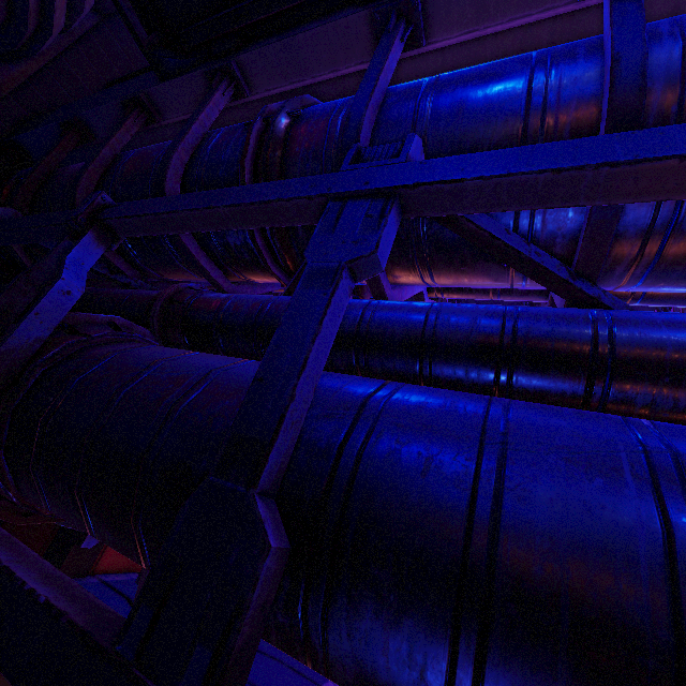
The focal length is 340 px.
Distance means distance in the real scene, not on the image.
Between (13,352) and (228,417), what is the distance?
1774 mm

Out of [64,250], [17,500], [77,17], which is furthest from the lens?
[77,17]

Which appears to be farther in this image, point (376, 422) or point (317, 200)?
point (317, 200)

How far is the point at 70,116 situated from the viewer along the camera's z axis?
4.98 metres

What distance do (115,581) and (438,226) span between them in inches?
277

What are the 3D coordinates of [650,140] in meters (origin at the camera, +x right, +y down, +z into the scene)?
(1.15, -0.76, 1.29)

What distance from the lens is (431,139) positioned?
235 centimetres

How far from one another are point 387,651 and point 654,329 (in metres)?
2.05

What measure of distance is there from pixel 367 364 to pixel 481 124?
69.4 inches

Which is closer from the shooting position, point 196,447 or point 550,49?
point 196,447

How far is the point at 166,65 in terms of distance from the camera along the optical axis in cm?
396

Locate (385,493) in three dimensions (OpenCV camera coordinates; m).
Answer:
(0.15, 0.53, 1.21)

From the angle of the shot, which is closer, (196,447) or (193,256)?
(196,447)

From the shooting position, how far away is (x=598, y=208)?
188 centimetres

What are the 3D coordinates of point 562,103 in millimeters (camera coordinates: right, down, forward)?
(1291, -1411, 2020)

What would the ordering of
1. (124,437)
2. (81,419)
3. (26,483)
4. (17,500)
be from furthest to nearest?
1. (17,500)
2. (26,483)
3. (81,419)
4. (124,437)

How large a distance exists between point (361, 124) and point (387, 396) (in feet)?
6.21

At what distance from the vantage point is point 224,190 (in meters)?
2.28

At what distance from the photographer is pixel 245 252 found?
3480 millimetres

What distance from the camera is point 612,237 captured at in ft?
6.45

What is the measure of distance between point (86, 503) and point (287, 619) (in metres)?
1.30

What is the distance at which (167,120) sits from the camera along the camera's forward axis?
4531 mm

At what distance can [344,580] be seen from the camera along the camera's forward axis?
3.79ft
